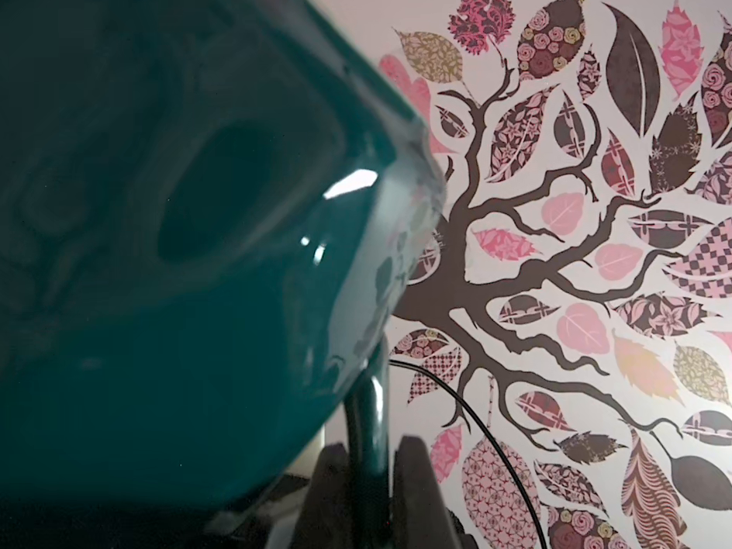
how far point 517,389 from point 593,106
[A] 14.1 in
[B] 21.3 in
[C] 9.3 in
[A] 14.1 in
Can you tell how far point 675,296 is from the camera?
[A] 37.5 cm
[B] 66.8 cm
[B] 66.8 cm
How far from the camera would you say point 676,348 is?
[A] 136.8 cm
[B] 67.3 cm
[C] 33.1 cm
[B] 67.3 cm
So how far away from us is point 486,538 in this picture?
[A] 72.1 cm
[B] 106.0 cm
[A] 72.1 cm
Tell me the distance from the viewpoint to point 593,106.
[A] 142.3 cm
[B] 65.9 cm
[B] 65.9 cm
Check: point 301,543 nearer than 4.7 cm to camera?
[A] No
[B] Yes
[A] No
